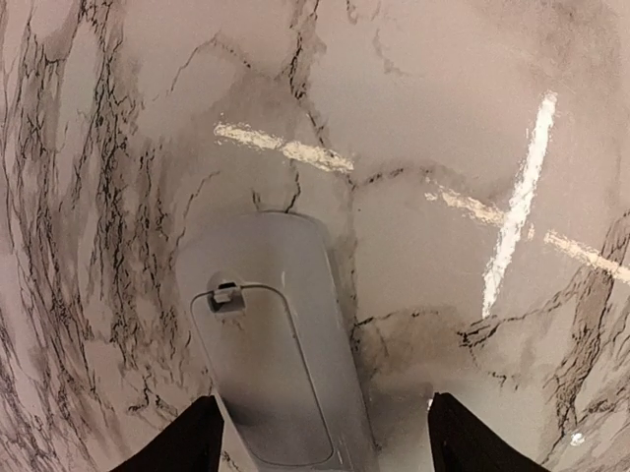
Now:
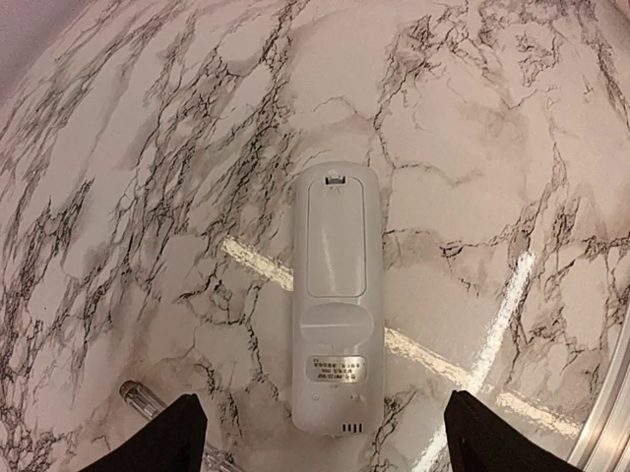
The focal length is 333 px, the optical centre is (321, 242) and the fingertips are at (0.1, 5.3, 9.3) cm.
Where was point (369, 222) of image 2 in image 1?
[314, 349]
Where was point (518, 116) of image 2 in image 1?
[598, 9]
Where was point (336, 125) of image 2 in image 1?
[217, 110]
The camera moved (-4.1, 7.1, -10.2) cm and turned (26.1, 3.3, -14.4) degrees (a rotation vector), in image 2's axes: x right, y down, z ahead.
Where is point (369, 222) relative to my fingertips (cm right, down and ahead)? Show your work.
In image 1: (314, 349)
Lens distortion: small
Corrected for the turn = (314, 349) rotated by (-26.1, -3.3, 14.4) degrees = (231, 551)
Shift in y = 551 − 222 = 329 px
Pixels from centre = 551 − 242 = 309 px
Depth = (focal length × move down − pixels from centre × move ahead) / shift = (333 × 7.1 − 309 × (-10.2)) / 329 = (2364.3 − (-3151.8)) / 329 = 5516.1 / 329 = 16.8 cm
Right of the camera = (x − centre x) × depth / focal length = (369 − 321) × 16.8 / 333 = 2.4 cm
Down from the camera = (y − centre y) × depth / focal length = (222 − 242) × 16.8 / 333 = -1.0 cm
Offset = (right, down, depth) − fingertips = (2.4, -1.0, 16.8) − (0.1, 5.3, 9.3) = (2.3, -6.3, 7.5) cm
Between the fingers? no
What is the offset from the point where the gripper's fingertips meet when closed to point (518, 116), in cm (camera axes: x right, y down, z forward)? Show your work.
In image 1: (598, 9)
Lens distortion: large, but it has little effect on this depth
Corrected for the turn = (598, 9) rotated by (-26.1, -3.3, 14.4) degrees = (557, 251)
Shift in y = 251 − 116 = 135 px
Pixels from centre = 251 − 242 = 9 px
Depth = (focal length × move down − pixels from centre × move ahead) / shift = (333 × 7.1 − 9 × (-10.2)) / 135 = (2364.3 − (-91.8)) / 135 = 2456.1 / 135 = 18.2 cm
Right of the camera ≈ 13.0 cm
Down from the camera ≈ -8.3 cm
Offset = (right, down, depth) − fingertips = (13.0, -8.3, 18.2) − (0.1, 5.3, 9.3) = (12.9, -13.6, 8.9) cm
Between the fingers? no
